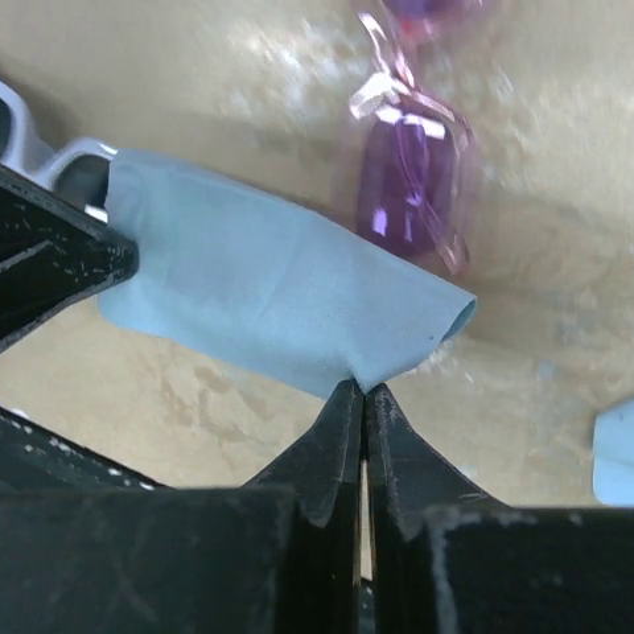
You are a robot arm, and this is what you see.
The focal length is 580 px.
(1) Give your best guess for how wide the light blue cloth @ (259,284) is. Give it in m.
Solution: approximately 0.052 m
(2) Estimate the camera's range to the light blue cloth @ (259,284). Give it in m.
Solution: approximately 0.167 m
